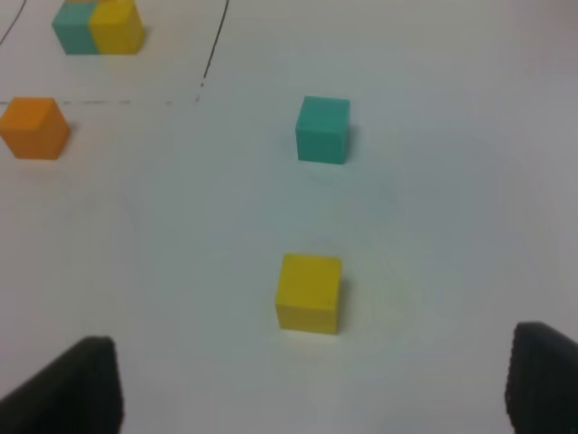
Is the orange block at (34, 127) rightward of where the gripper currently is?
No
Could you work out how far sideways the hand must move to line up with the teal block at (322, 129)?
0.9 inches to the right
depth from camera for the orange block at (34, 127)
~17.1 inches
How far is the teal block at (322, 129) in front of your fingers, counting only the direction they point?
~11.9 inches
